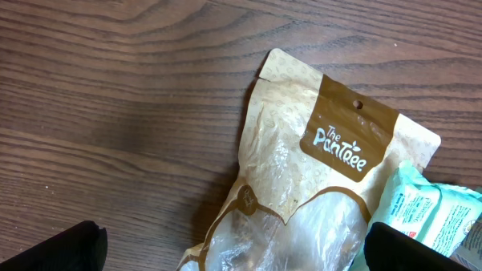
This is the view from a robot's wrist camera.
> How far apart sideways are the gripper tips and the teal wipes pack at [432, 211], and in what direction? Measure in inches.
5.8 in to the right
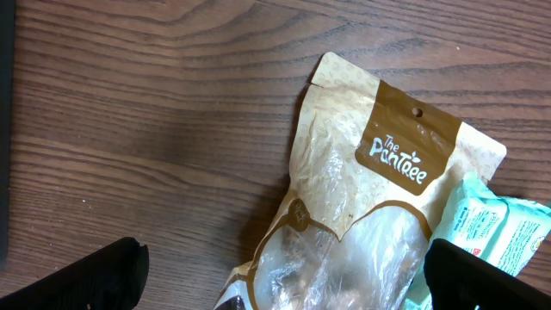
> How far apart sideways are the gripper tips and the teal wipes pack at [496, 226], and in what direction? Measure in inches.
5.7 in to the right
